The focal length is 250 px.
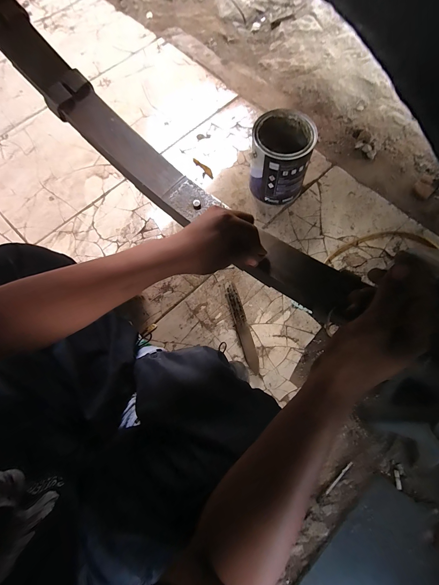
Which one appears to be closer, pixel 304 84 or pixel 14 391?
pixel 14 391

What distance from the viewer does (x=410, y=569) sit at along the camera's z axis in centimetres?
38.1

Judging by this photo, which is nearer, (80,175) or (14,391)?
(14,391)

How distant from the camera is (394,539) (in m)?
0.409

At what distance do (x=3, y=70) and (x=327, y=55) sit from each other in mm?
1015

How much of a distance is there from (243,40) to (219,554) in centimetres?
133.2

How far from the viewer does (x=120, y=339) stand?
0.449 m

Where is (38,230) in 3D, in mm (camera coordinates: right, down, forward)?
(-474, -154, 728)

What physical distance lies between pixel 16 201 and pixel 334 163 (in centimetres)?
88.5

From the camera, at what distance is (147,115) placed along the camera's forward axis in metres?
0.854

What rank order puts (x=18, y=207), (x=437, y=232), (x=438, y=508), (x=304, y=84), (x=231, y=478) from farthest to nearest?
(x=304, y=84) → (x=18, y=207) → (x=437, y=232) → (x=438, y=508) → (x=231, y=478)

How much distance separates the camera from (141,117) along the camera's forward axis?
33.44 inches

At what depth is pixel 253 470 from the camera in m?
0.243

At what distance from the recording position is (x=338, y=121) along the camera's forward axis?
78.7 centimetres

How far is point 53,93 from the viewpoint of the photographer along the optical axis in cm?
43.4

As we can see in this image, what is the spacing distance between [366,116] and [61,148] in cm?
89.5

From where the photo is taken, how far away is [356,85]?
0.826 m

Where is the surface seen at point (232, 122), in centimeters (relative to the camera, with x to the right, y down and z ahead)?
(4.7, -50.4, 82.8)

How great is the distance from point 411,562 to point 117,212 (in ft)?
3.349

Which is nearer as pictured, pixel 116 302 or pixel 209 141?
pixel 116 302

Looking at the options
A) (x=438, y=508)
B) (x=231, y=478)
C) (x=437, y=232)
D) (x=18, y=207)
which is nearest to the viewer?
(x=231, y=478)

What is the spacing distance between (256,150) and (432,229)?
493 mm

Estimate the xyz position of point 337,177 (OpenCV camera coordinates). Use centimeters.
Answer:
(33.7, -31.5, 72.4)
